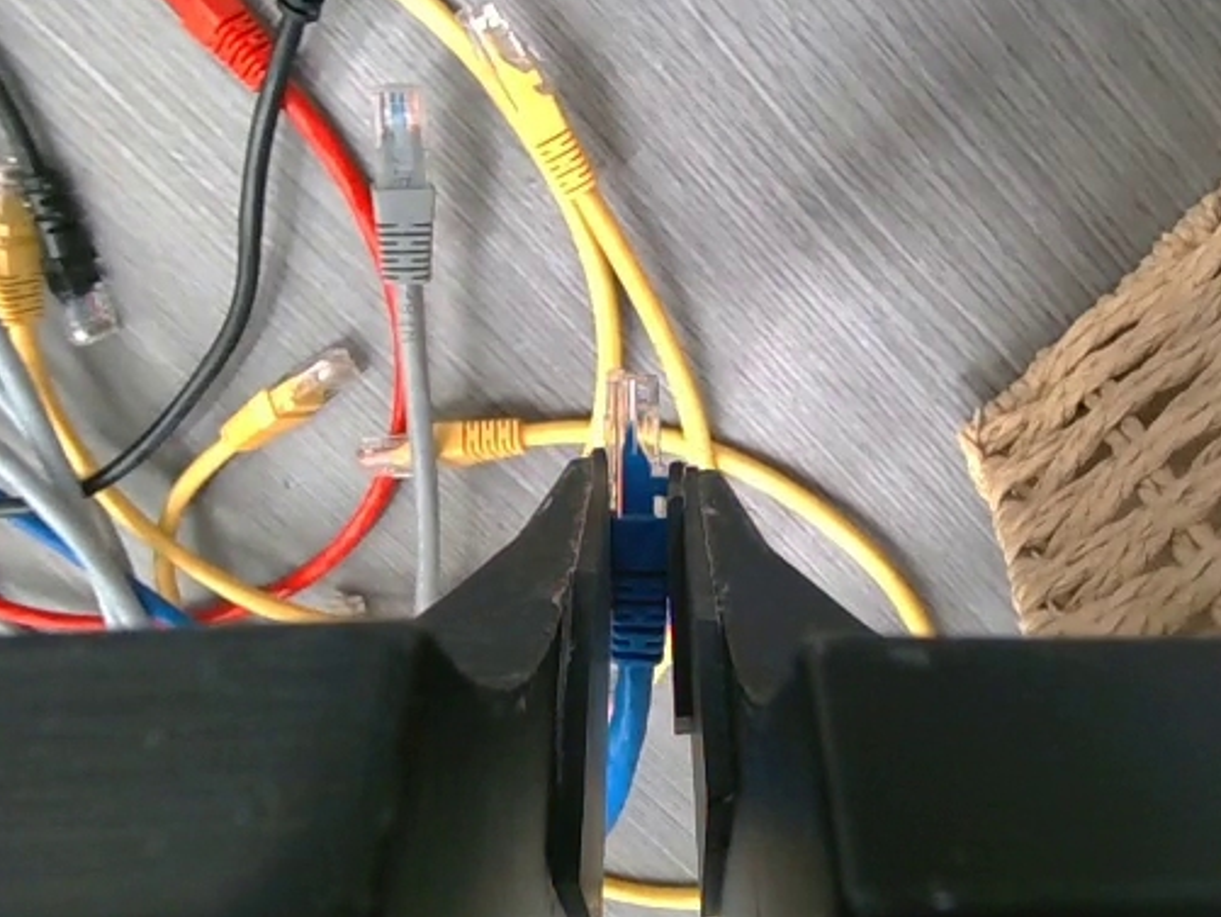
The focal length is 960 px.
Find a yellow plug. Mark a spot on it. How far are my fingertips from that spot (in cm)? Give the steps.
Where the fingertips would meet: at (652, 486), depth ≈ 14.9 cm
Yellow plug: at (10, 251), depth ≈ 25.2 cm
Ahead = object depth - fingertip depth = 25.2 - 14.9 = 10.3 cm
Right of the fingertips ≈ -17.3 cm
Down from the fingertips ≈ -5.0 cm
Total distance = √(ahead² + right² + down²) = √(10.3² + (-17.3)² + (-5.0)²) = 20.7 cm
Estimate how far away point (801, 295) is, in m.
0.230
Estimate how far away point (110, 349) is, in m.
0.274
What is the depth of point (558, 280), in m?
0.240
